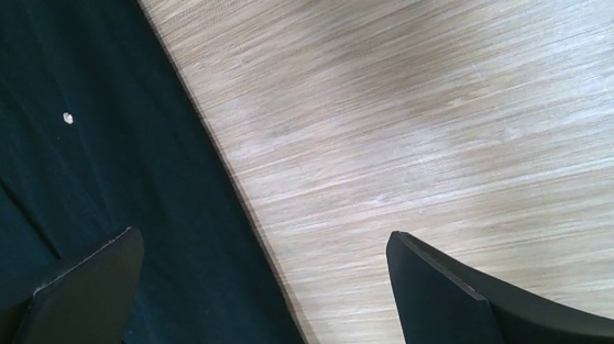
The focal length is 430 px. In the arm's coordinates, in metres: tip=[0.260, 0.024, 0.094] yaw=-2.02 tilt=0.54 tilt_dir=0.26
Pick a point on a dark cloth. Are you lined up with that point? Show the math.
Dark cloth: at (31, 13)
Spot straight below the gripper: (321, 151)
Offset right in the picture ~ -0.159 m
Offset up in the picture ~ 0.061 m
Picture right, in the arm's axes = (cos(yaw), sin(yaw)) = (cos(-2.02), sin(-2.02)) = (-0.434, -0.901)
Picture up, in the arm's axes = (-sin(yaw), cos(yaw)) = (0.901, -0.434)
Move = offset right * picture right + offset up * picture up = -0.159 * (-0.434, -0.901) + 0.061 * (0.901, -0.434) = (0.124, 0.117) m
New position = tip + move = (0.260, 0.024) + (0.124, 0.117) = (0.384, 0.141) m
Distance to move = sqrt(0.124**2 + 0.117**2) = 0.170 m
Lined up (within 0.02 m)? 0.170 >= 0.02, so no
